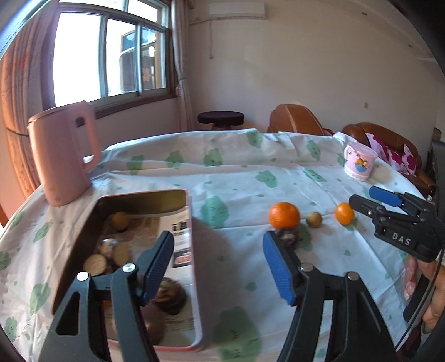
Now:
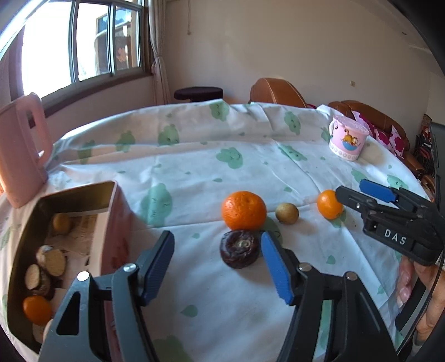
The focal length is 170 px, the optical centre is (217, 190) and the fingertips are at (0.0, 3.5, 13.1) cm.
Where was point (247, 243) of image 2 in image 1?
[291, 236]
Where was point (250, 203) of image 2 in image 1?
[290, 210]
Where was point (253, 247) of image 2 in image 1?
[295, 238]
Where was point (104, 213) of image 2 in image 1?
[168, 217]
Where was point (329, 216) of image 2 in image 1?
[344, 222]
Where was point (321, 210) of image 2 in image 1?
[338, 218]
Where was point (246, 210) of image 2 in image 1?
[287, 214]
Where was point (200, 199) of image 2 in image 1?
[249, 208]
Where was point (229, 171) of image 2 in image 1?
[267, 189]
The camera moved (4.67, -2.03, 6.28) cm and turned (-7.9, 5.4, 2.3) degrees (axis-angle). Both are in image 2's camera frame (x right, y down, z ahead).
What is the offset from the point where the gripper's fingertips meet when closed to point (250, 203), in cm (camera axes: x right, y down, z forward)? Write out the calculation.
Match in image 1: (290, 210)
Lens distortion: too large to triangulate
Depth by eye ≈ 16.3 cm
Right of the camera = (x − centre x) × depth / focal length = (250 − 217) × 16.3 / 170 = 3.2 cm
Down from the camera = (y − centre y) × depth / focal length = (203 − 190) × 16.3 / 170 = 1.2 cm
From the fingertips = (right, down, depth) − fingertips = (3.2, 1.2, 16.3) − (0.0, 3.5, 13.1) = (3.2, -2.3, 3.2) cm
Would closing now pinch that exact spot? no
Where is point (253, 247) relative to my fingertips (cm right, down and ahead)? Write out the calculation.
Match in image 1: (295, 238)
Lens distortion: too large to triangulate
Depth by eye ≈ 13.9 cm
Right of the camera ≈ 3.1 cm
Down from the camera ≈ 4.9 cm
From the fingertips = (right, down, depth) − fingertips = (3.1, 4.9, 13.9) − (0.0, 3.5, 13.1) = (3.1, 1.4, 0.8) cm
Would closing now pinch that exact spot? maybe
